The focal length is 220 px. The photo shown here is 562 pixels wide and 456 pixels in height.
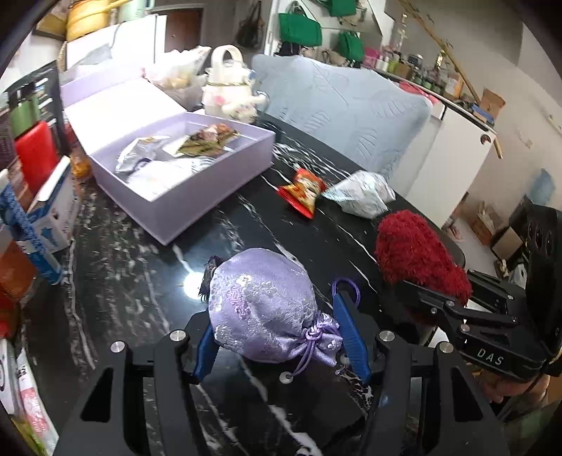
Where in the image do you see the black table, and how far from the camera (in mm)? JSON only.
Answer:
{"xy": [116, 281], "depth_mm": 169}

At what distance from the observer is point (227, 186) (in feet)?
0.868

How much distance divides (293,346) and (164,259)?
16.5 cm

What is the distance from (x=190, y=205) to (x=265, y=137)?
0.151 m

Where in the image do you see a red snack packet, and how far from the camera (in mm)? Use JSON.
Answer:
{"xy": [302, 189], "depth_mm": 257}

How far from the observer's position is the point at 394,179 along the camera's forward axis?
1.510 m

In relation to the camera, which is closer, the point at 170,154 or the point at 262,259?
the point at 262,259

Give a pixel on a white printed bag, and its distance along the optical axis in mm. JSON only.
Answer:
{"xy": [363, 196], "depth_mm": 256}

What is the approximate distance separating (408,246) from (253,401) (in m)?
0.164

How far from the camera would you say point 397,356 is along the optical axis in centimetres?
6.1

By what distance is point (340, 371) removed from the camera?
0.145 m

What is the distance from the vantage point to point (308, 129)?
55.8cm

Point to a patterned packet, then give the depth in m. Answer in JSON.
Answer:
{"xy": [207, 139], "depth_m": 0.305}

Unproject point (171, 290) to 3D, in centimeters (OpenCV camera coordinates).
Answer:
(-10.0, 4.9, 17.6)

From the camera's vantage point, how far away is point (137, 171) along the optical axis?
0.242 m

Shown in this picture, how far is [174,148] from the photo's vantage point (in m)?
0.350

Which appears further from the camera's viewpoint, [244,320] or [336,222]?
[336,222]

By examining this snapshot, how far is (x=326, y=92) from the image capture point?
50.1 centimetres

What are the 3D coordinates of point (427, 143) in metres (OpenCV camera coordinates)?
(1.044, -0.660, 1.155)

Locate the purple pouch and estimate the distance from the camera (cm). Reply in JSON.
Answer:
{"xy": [263, 309], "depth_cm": 9.0}

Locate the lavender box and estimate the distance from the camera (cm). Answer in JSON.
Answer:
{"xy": [196, 203], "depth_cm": 22.8}
